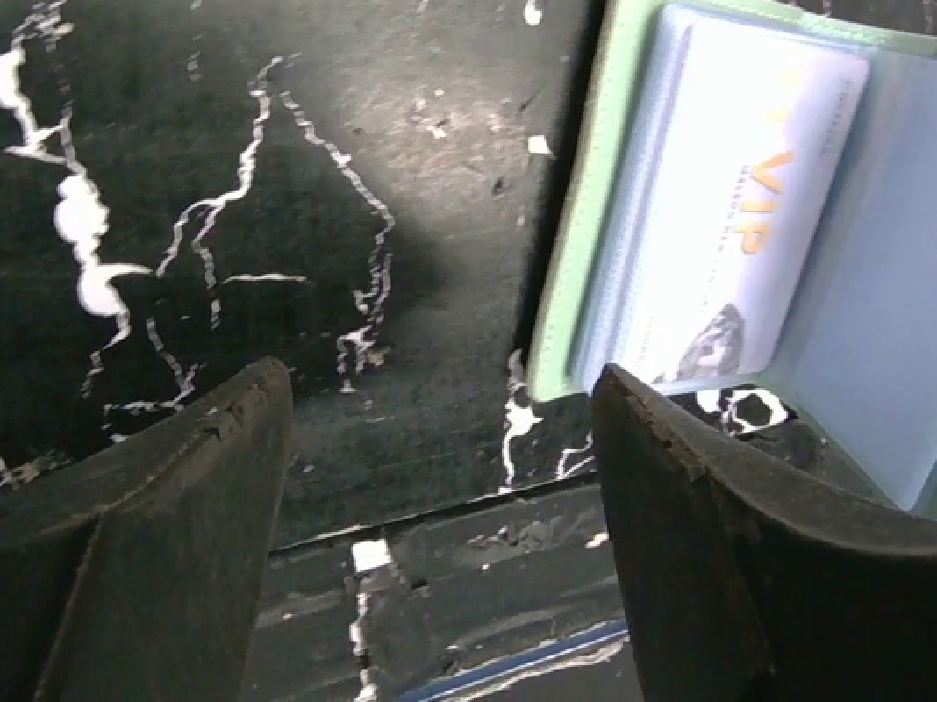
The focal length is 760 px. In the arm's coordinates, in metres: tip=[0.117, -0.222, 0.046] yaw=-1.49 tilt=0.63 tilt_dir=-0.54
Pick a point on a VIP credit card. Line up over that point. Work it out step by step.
VIP credit card: pixel (765, 100)
Where the gripper would land: (385, 318)
Gap right in the image ≈ 0.094 m
Gap up in the image ≈ 0.046 m
Image right, in the arm's axes = (cos(yaw), sin(yaw)) = (cos(-1.49), sin(-1.49)) = (0.081, -0.997)
Image up, in the arm's axes = (-sin(yaw), cos(yaw)) = (0.997, 0.081)
Move = gap right * image right + gap up * image up = 0.094 * (0.081, -0.997) + 0.046 * (0.997, 0.081) = (0.053, -0.090) m
Goal = tip + move = (0.117, -0.222) + (0.053, -0.090) = (0.170, -0.312) m
Distance to move = sqrt(0.053^2 + (-0.090)^2) = 0.104 m
Lined up already (within 0.02 m)? 0.104 >= 0.02, so no
